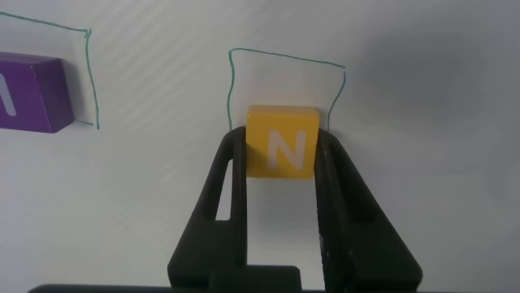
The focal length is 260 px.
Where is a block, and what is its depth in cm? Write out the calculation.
Pixel: (282, 126)
Endpoints: (246, 142), (316, 142)
Span in pixels = 316 - 246 = 70 px
Actual span: about 3.0 cm
Distance from the camera = focal length * actual span / span in pixels = 260 * 3.0 / 70 = 11.1 cm
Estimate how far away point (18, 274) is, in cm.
17.7
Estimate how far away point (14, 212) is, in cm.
15.2
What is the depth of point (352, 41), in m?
0.107
